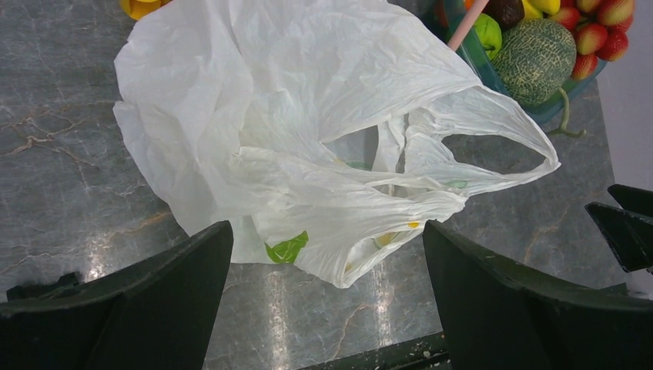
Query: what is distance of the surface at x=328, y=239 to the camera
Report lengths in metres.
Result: 0.274 m.
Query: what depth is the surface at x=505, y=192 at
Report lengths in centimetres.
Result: 51.5 cm.
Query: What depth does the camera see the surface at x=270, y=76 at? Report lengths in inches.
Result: 11.3 in.
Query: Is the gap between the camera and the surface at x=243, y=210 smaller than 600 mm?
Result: Yes.
